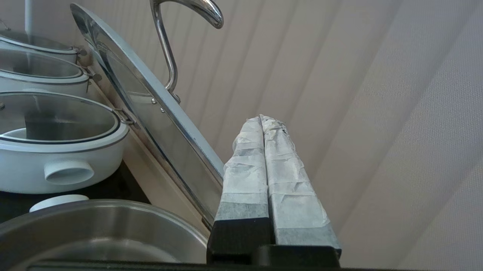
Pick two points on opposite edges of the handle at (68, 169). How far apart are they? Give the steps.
Actual size ≈ 5.1 cm
Endpoints: (67, 160), (70, 184)
Size in the image = √((70 - 67)² + (184 - 160)²) = 24 px
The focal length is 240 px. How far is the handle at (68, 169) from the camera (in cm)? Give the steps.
Distance from the camera = focal length × actual size / size in the image = 240 × 5.1 / 24 = 51.0 cm
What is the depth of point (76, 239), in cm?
35.9
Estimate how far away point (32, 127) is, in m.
0.604
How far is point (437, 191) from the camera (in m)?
0.256
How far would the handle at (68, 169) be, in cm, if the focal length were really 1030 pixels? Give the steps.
Distance from the camera = focal length × actual size / size in the image = 1030 × 5.1 / 24 = 218.9 cm
